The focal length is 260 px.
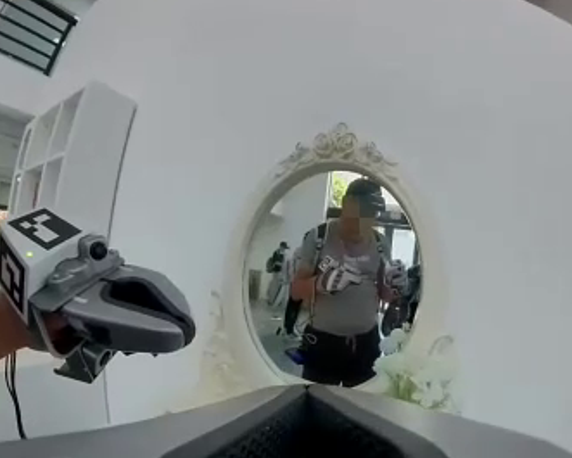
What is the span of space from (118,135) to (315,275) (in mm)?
1062

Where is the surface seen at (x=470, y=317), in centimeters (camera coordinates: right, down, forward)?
(39.7, 18.7, 46.3)

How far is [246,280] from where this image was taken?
706 millimetres

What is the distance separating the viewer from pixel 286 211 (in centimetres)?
68.3

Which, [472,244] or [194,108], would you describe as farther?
[194,108]

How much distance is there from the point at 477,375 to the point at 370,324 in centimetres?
27.5

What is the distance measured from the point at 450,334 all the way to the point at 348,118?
0.576 meters

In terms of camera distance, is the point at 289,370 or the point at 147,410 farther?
the point at 147,410

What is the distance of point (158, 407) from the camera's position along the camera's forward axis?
80.1cm

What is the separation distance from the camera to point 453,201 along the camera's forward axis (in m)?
0.516

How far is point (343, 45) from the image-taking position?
68.9cm

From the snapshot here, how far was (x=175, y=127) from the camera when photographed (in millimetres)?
920

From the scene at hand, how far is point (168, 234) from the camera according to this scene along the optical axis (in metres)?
0.847

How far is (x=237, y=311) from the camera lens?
26.98 inches

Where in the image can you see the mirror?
[343, 261]

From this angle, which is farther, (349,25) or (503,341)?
(349,25)

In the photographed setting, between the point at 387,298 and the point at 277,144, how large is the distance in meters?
0.495

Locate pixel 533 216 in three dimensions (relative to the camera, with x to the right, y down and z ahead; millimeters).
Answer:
(554, -38, 445)
